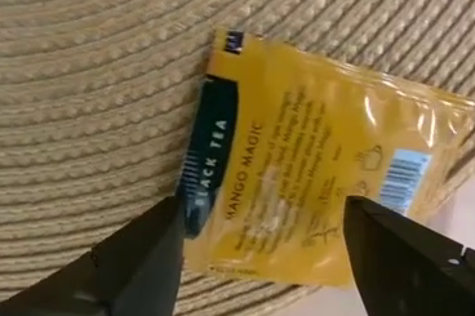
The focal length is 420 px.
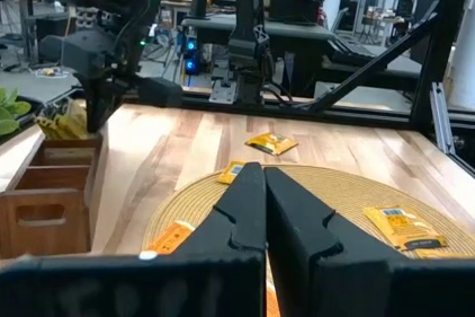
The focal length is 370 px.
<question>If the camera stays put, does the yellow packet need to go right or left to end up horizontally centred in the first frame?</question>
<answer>Left</answer>
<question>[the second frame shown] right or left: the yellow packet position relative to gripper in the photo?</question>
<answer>Right</answer>
